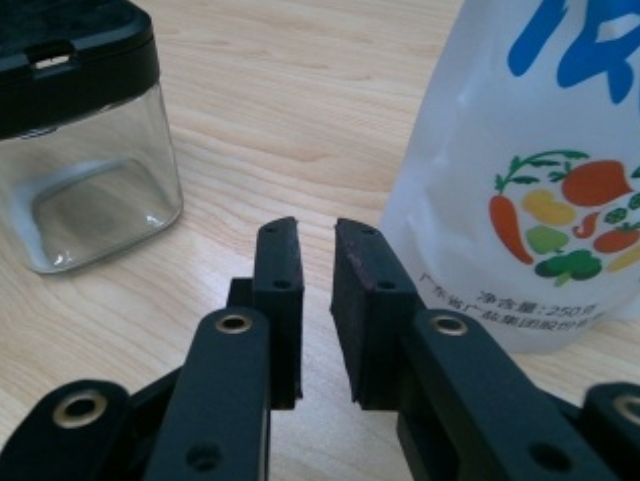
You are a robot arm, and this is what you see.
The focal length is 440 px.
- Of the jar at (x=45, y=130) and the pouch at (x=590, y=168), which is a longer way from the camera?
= jar
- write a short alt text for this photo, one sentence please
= a robot gripper reaches over a wooden table between two items.
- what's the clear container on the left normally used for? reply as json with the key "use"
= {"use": "storing food or seasonings"}
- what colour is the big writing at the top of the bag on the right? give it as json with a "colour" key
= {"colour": "blue"}
